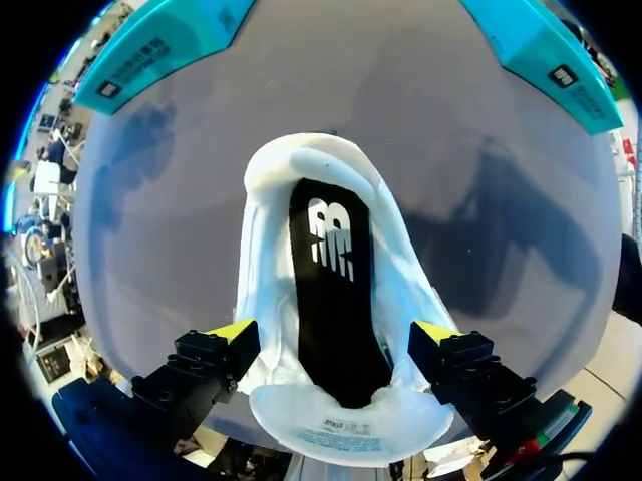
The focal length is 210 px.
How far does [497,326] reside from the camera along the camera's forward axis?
0.190 meters

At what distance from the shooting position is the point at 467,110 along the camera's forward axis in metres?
0.167

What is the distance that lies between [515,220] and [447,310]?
132 mm

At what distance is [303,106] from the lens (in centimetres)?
17.7

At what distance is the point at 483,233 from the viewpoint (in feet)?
0.594

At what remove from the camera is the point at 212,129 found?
0.183 m

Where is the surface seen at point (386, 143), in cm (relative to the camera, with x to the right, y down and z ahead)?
(4.8, -9.6, 17.7)

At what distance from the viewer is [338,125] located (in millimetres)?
178

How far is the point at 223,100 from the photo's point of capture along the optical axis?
0.586ft

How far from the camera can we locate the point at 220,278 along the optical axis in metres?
0.198

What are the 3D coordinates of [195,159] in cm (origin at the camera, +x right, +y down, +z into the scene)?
(-15.9, -9.9, 18.7)

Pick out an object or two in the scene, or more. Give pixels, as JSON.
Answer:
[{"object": "black insole", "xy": [331, 300]}]

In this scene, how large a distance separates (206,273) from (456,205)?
0.269 metres

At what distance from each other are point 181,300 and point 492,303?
0.371 meters

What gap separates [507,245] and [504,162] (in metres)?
0.095
